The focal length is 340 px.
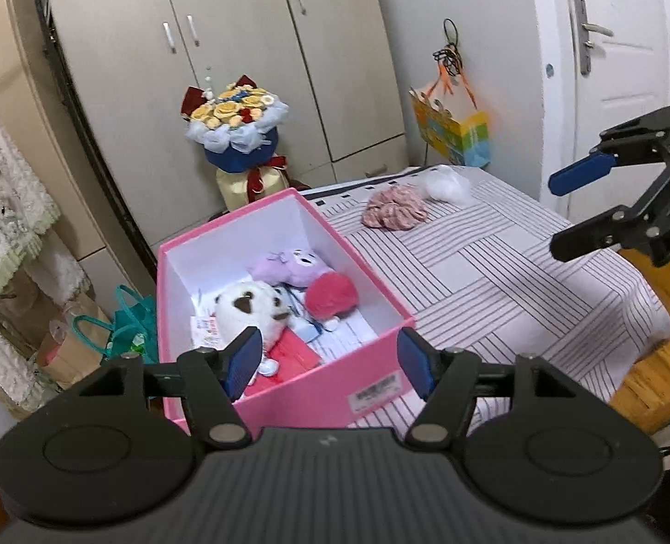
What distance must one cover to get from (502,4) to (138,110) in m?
1.041

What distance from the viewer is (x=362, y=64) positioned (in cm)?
105.9

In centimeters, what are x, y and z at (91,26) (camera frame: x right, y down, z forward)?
(-69.1, -68.9, 59.3)

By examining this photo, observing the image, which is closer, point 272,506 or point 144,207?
point 272,506

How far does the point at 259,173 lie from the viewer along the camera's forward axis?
88.8cm

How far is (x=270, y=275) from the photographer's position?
0.416 m

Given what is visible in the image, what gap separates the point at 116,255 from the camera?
109.2 centimetres

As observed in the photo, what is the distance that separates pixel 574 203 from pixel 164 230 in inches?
52.03

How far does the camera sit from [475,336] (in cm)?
35.6

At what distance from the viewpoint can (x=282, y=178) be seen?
93.0cm

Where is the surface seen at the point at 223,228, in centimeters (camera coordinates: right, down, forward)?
(-15.1, -5.9, 44.7)

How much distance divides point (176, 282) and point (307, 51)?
0.905m

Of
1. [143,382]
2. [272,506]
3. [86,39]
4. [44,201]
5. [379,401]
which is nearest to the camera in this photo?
[272,506]

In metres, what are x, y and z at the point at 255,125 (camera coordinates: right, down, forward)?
(-0.188, -0.348, 0.753)

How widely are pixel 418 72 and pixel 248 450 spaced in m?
1.267

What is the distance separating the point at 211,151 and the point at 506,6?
2.755 feet

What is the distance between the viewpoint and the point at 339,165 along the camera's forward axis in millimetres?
1229

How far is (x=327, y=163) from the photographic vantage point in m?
1.201

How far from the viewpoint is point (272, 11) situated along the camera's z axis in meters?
0.829

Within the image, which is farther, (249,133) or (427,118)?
(427,118)

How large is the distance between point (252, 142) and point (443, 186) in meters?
0.465

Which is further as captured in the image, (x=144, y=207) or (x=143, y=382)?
(x=144, y=207)

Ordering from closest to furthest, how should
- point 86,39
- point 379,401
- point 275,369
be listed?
point 379,401 < point 275,369 < point 86,39
